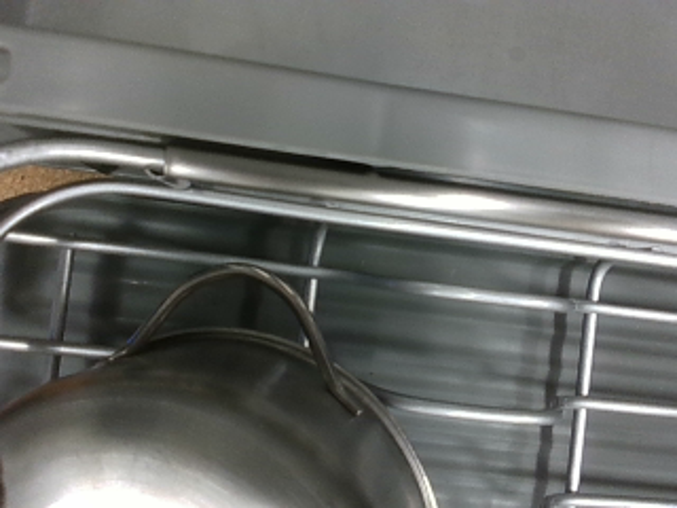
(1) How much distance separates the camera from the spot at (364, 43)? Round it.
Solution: Approx. 24 cm
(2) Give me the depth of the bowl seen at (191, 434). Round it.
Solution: Approx. 13 cm
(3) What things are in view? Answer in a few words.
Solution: A metal pot or bowl with a loop handle, a wire rack, a grey surface
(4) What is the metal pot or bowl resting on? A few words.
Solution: A metal wire rack
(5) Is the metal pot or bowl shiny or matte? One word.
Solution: Shiny
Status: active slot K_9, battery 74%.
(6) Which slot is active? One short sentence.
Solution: The active slot is K_9.
